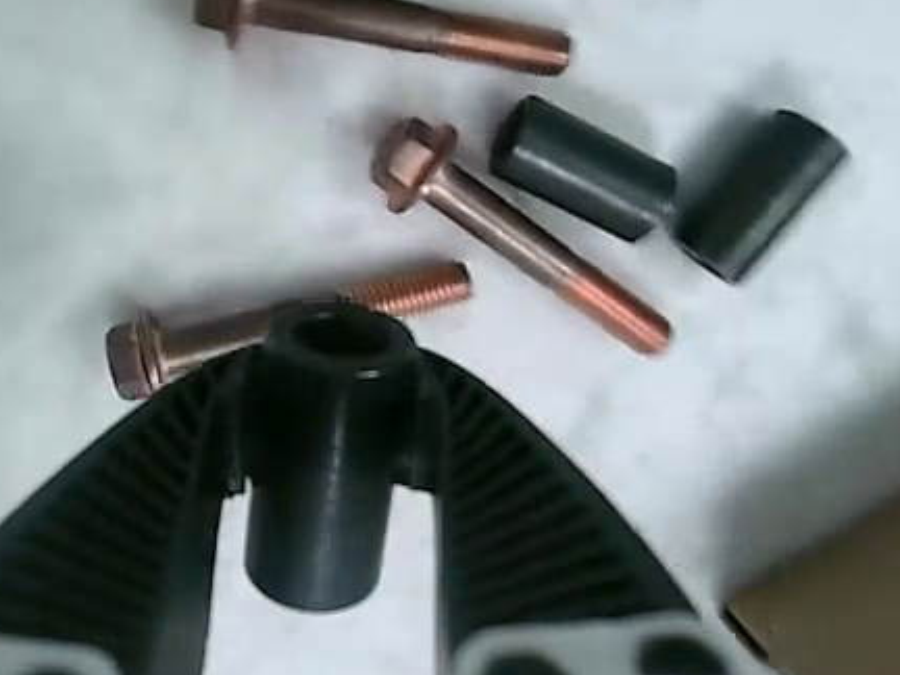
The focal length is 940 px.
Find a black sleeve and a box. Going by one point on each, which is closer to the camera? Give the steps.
Black sleeve: pixel (330, 463), depth: about 12.2 cm
Box: pixel (888, 611), depth: about 18.9 cm
Comparison: 12.2 < 18.9
Answer: black sleeve
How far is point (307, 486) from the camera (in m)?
0.123
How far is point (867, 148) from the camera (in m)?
0.196
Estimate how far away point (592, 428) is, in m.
0.205
